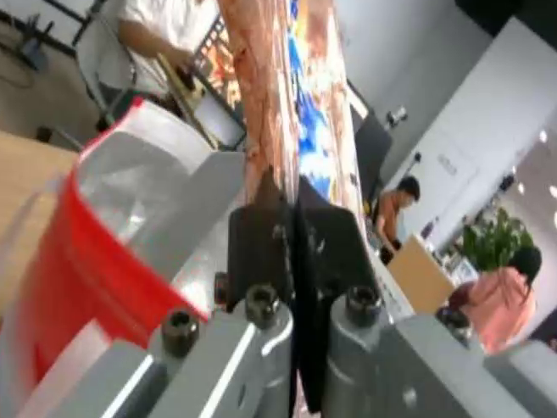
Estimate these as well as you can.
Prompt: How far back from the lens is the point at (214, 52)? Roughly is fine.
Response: 1.44 metres

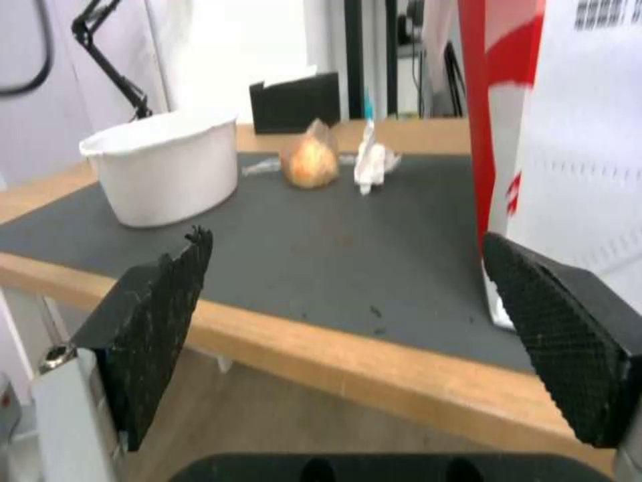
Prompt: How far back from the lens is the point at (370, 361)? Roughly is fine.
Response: 0.24 metres

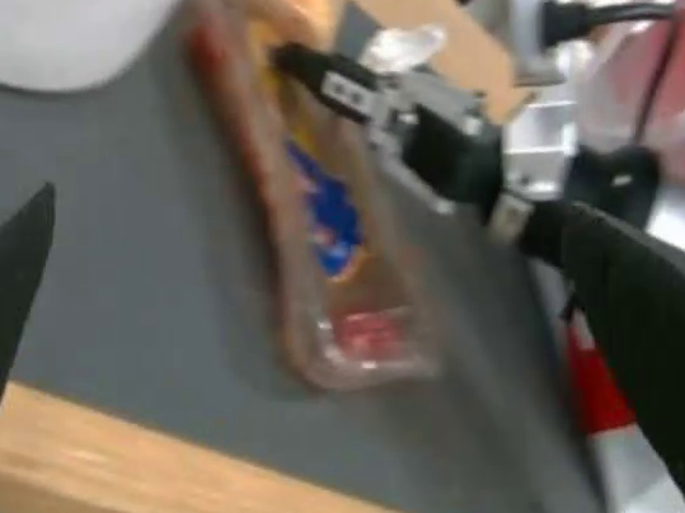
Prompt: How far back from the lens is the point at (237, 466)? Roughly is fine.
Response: 0.24 metres

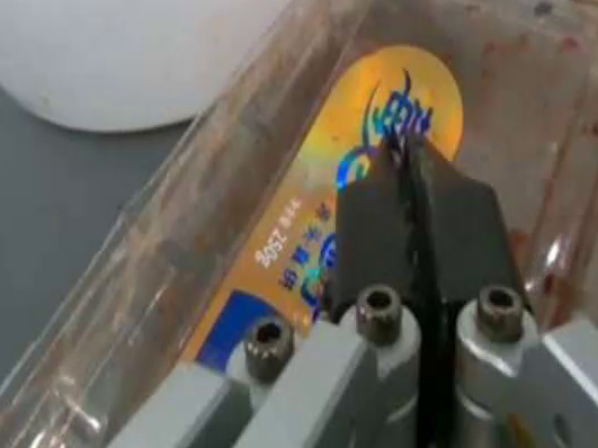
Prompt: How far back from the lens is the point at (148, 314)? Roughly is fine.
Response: 0.16 metres

